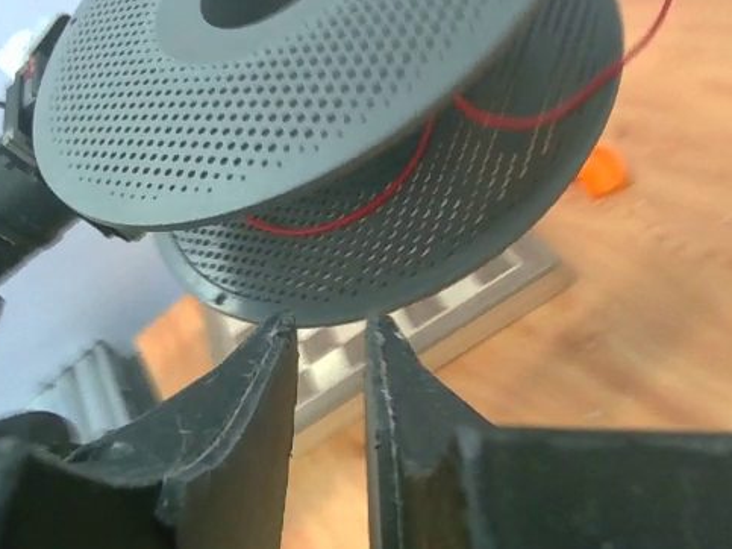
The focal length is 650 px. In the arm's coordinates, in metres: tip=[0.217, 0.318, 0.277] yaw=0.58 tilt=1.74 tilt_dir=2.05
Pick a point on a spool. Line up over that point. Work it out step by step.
Spool: at (237, 103)
Going straight down, the gripper lands: below the picture
Error right in the picture ≈ -0.007 m
Error up in the picture ≈ 0.056 m
Picture right, in the arm's axes = (cos(yaw), sin(yaw)) = (cos(0.58), sin(0.58)) = (0.836, 0.548)
Picture up, in the arm's axes = (-sin(yaw), cos(yaw)) = (-0.548, 0.836)
Move = error right × picture right + error up × picture up = -0.007 × (0.836, 0.548) + 0.056 × (-0.548, 0.836) = (-0.037, 0.043) m
New position = tip + move = (0.217, 0.318) + (-0.037, 0.043) = (0.180, 0.361) m
Distance to move = √((-0.037)² + 0.043²) = 0.057 m
Lined up before moving (within 0.02 m)? 0.057 ≥ 0.02, so no
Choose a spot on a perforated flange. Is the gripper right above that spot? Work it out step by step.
Perforated flange: at (291, 18)
Going straight down, the gripper lands: below the picture
Error right in the picture ≈ 0.013 m
Error up in the picture ≈ 0.079 m
Picture right, in the arm's axes = (cos(yaw), sin(yaw)) = (cos(0.58), sin(0.58)) = (0.836, 0.548)
Picture up, in the arm's axes = (-sin(yaw), cos(yaw)) = (-0.548, 0.836)
Move = error right × picture right + error up × picture up = 0.013 × (0.836, 0.548) + 0.079 × (-0.548, 0.836) = (-0.032, 0.073) m
New position = tip + move = (0.217, 0.318) + (-0.032, 0.073) = (0.185, 0.391) m
Distance to move = √((-0.032)² + 0.073²) = 0.080 m
Lined up (within 0.02 m)? 0.080 ≥ 0.02, so no
